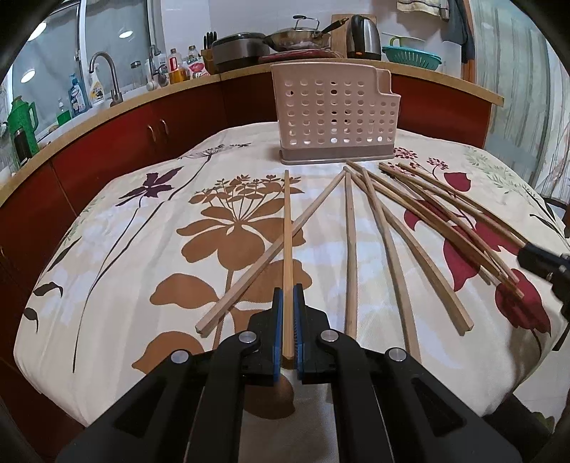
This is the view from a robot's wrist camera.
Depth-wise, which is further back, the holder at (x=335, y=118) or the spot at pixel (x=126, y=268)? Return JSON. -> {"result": "holder at (x=335, y=118)"}
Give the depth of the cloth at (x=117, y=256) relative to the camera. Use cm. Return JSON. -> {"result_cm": 19.2}
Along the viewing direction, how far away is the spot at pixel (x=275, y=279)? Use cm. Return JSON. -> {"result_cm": 15.9}
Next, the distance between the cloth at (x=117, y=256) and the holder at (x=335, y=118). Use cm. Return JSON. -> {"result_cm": 32.0}
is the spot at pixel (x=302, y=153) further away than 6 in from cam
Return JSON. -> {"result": true}
